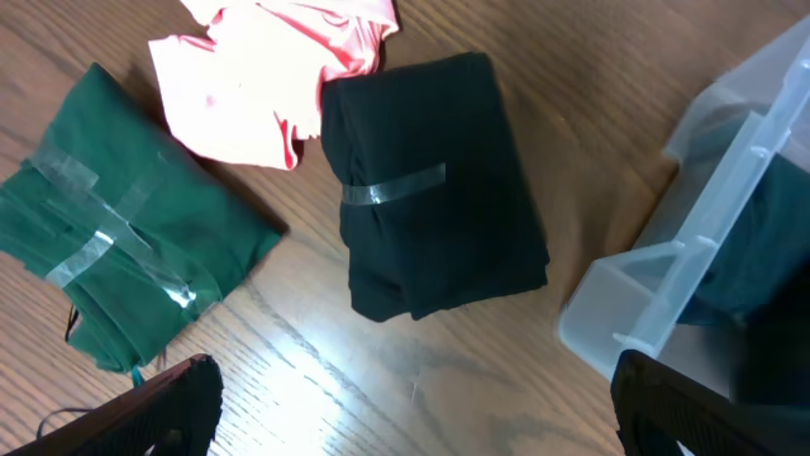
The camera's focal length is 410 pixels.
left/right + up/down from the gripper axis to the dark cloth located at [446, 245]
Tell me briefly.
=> The gripper should go 0.025 m right and 0.056 m down.
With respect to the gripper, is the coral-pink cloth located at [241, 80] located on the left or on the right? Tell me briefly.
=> left
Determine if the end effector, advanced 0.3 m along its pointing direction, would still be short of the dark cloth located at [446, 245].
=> No
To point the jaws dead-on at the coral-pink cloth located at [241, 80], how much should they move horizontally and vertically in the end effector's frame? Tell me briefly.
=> Move the gripper 0.121 m left and 0.038 m up.
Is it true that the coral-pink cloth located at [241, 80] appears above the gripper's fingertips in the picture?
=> Yes.
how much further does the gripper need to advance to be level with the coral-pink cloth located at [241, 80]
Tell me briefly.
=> Looks like 0.242 m.
